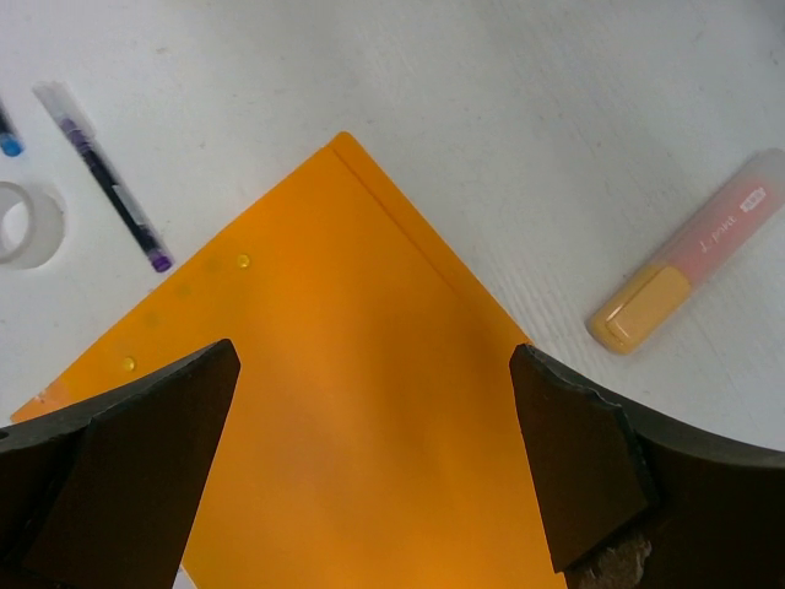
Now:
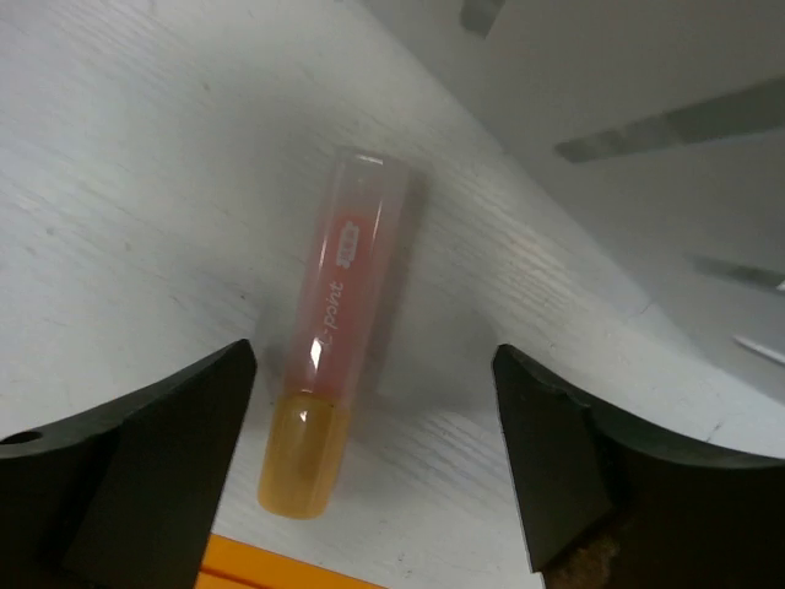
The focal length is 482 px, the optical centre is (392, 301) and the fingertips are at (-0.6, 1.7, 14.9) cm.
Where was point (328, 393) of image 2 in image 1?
[690, 276]
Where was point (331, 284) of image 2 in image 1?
[730, 216]
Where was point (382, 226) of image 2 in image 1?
[773, 200]
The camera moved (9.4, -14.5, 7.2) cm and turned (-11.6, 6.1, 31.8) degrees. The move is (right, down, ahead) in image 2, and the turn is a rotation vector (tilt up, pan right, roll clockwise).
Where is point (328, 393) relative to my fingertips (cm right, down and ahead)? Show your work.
Same point in image 1: (690, 276)
Lens distortion: small
Without the rotation = (690, 276) rotated by (11.6, -6.1, -31.8) degrees = (558, 41)
Parallax in y = 41 - 393 = -352 px
Pixels from centre = 41 - 301 = -260 px
Depth = (focal length * move down - pixels from centre * move ahead) / parallax = (482 * (-14.5) - (-260) * 7.2) / (-352) = (-6989 - (-1872)) / (-352) = -5117 / (-352) = 14.5 cm
Right of the camera = (x - centre x) * depth / focal length = (328 - 392) * 14.5 / 482 = -1.9 cm
Down from the camera = (y - centre y) * depth / focal length = (393 - 301) * 14.5 / 482 = 2.8 cm
From the fingertips = (right, down, depth) - fingertips = (-1.9, 2.8, 14.5) - (-0.6, 1.7, 14.9) = (-1.3, 1.1, -0.4) cm
Between the fingers? yes
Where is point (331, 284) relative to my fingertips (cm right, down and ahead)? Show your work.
Same point in image 1: (730, 216)
Lens distortion: small
Without the rotation = (730, 216) rotated by (11.6, -6.1, -31.8) degrees = (565, -39)
Parallax in y = -39 - 284 = -323 px
Pixels from centre = -39 - 301 = -340 px
Depth = (focal length * move down - pixels from centre * move ahead) / parallax = (482 * (-14.5) - (-340) * 7.2) / (-323) = (-6989 - (-2448)) / (-323) = -4541 / (-323) = 14.1 cm
Right of the camera = (x - centre x) * depth / focal length = (331 - 392) * 14.1 / 482 = -1.8 cm
Down from the camera = (y - centre y) * depth / focal length = (284 - 301) * 14.1 / 482 = -0.5 cm
From the fingertips = (right, down, depth) - fingertips = (-1.8, -0.5, 14.1) - (-0.6, 1.7, 14.9) = (-1.2, -2.2, -0.8) cm
Between the fingers? no
